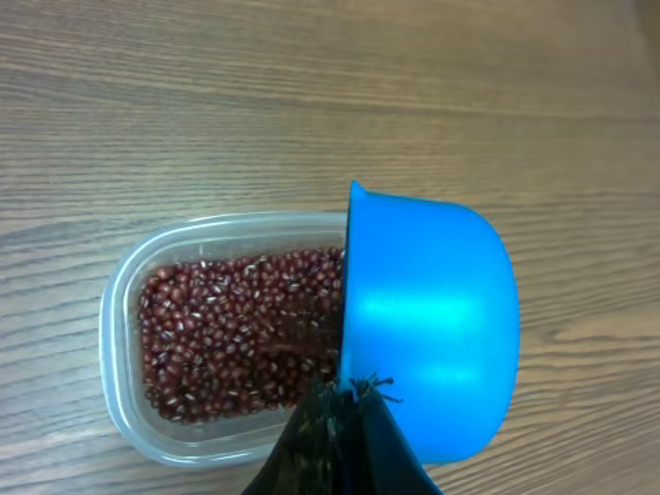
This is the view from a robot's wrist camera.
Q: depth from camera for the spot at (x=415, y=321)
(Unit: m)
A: 0.103 meters, roughly.
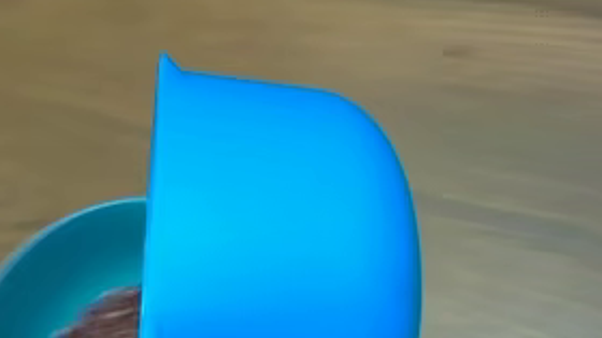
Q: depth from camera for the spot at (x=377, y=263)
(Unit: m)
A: 0.111 meters, roughly.
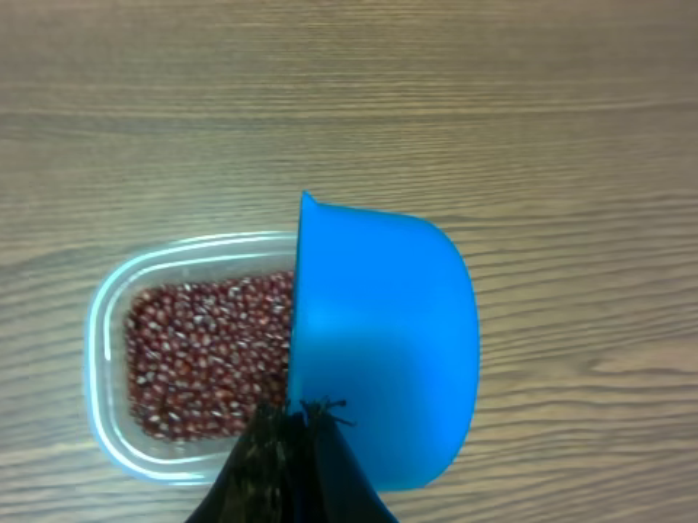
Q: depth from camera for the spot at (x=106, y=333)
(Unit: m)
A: 0.218 meters, roughly.
